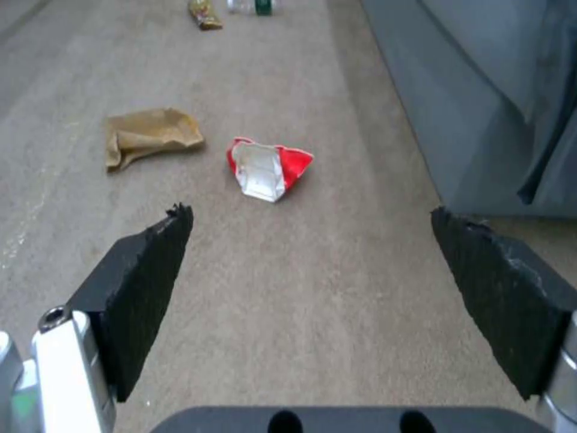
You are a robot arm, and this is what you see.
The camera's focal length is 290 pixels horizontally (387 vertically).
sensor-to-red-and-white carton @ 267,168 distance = 49.9 centimetres
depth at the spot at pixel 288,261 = 44.8 centimetres
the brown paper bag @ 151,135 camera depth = 54.7 centimetres
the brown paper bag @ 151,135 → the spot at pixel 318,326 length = 40.6 centimetres
